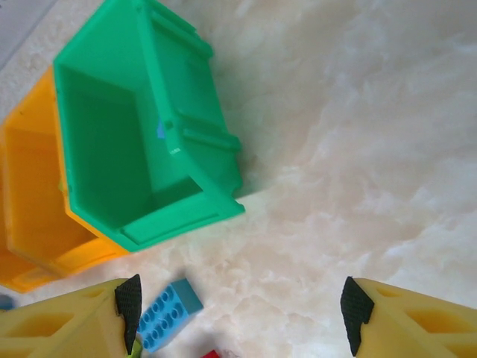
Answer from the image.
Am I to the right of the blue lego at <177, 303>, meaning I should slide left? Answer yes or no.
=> Yes.
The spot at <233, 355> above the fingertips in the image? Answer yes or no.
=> No.
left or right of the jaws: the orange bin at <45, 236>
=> left
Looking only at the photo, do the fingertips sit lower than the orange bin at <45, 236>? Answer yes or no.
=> Yes.
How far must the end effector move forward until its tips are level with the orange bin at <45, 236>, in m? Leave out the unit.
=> 0.181
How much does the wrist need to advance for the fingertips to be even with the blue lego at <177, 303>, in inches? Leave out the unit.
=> 4.2
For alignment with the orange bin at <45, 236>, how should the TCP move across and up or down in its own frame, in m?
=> 0.201 left, 0.111 down
